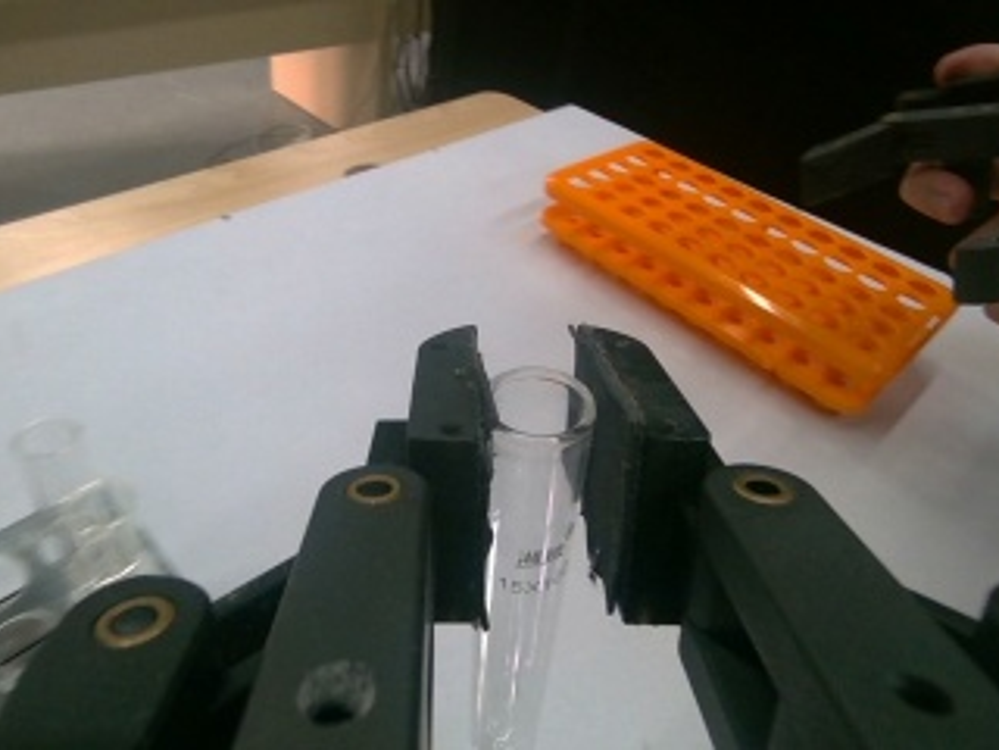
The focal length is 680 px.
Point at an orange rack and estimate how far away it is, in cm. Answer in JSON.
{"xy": [800, 298], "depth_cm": 38.3}
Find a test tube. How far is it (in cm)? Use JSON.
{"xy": [544, 398], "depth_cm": 9.6}
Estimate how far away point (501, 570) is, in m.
0.096
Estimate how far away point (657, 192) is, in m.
0.461
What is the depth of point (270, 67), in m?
2.372
